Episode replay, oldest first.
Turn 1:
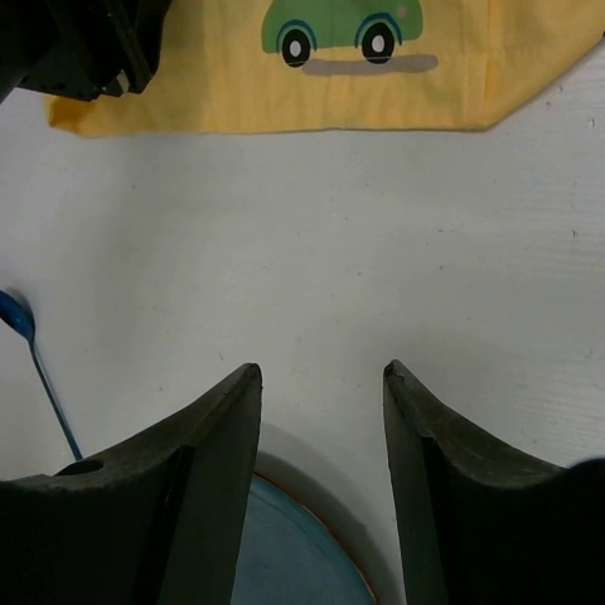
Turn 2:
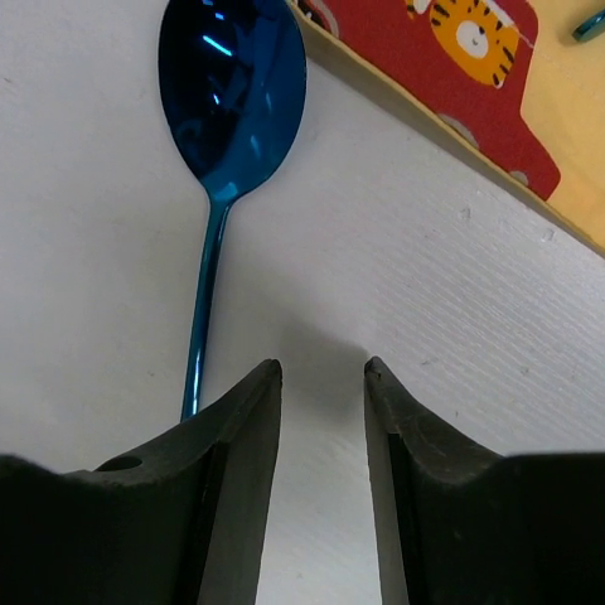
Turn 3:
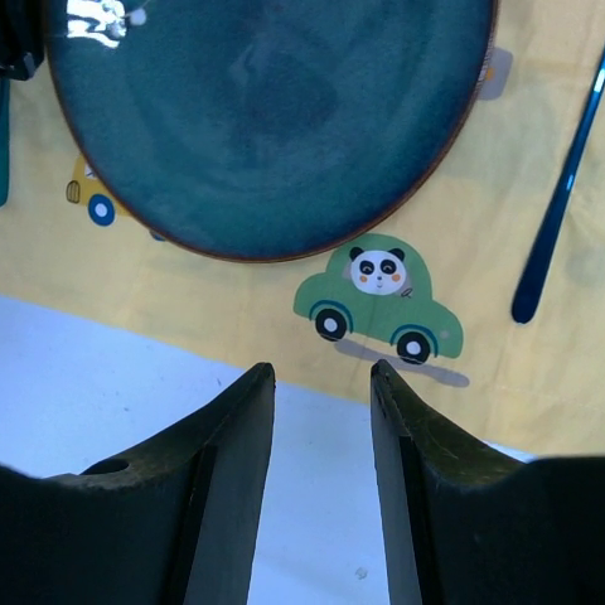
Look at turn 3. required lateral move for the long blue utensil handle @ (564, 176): right
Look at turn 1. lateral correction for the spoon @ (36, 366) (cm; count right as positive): -26.7
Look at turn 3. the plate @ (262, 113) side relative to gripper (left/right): left
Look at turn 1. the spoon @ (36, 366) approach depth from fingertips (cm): 16.5
